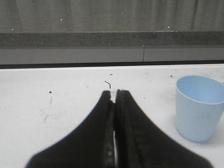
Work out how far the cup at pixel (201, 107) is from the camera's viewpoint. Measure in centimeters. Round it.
28 centimeters, roughly.
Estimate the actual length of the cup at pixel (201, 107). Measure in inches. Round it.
It's 4 inches long.
